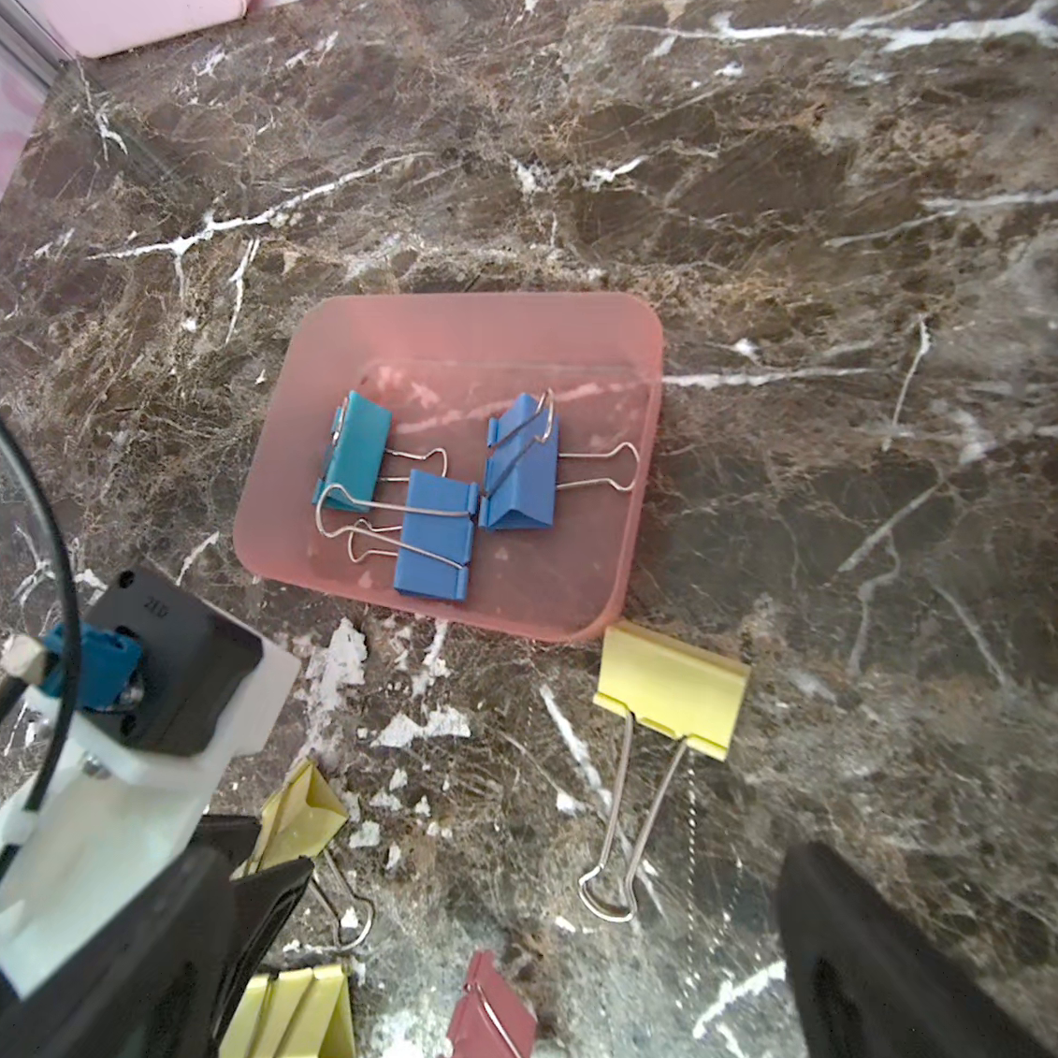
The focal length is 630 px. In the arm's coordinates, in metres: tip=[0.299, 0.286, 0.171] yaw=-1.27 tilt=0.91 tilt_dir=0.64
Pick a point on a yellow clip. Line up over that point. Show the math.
Yellow clip: at (667, 686)
Going straight down, the gripper lands at: (663, 831)
Gap right in the picture ≈ 0.008 m
Gap up in the picture ≈ 0.046 m
Picture right, in the arm's axes = (cos(yaw), sin(yaw)) = (cos(-1.27), sin(-1.27)) = (0.296, -0.955)
Picture up, in the arm's axes = (-sin(yaw), cos(yaw)) = (0.955, 0.296)
Move = gap right · picture right + gap up · picture up = 0.008 · (0.296, -0.955) + 0.046 · (0.955, 0.296) = (0.046, 0.006) m
Target = tip + move = (0.299, 0.286) + (0.046, 0.006) = (0.345, 0.292) m
Distance to move = √(0.046² + 0.006²) = 0.046 m
Lined up already (within 0.02 m)? 0.046 ≥ 0.02, so no
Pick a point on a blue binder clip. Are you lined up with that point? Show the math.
Blue binder clip: at (524, 484)
Going straight down, the gripper lands at: (663, 831)
Gap right in the picture ≈ -0.042 m
Gap up in the picture ≈ 0.126 m
Picture right, in the arm's axes = (cos(yaw), sin(yaw)) = (cos(-1.27), sin(-1.27)) = (0.296, -0.955)
Picture up, in the arm's axes = (-sin(yaw), cos(yaw)) = (0.955, 0.296)
Move = gap right · picture right + gap up · picture up = -0.042 · (0.296, -0.955) + 0.126 · (0.955, 0.296) = (0.108, 0.077) m
Target = tip + move = (0.299, 0.286) + (0.108, 0.077) = (0.407, 0.363) m
Distance to move = √(0.108² + 0.077²) = 0.133 m
Lined up (within 0.02 m)? 0.133 ≥ 0.02, so no
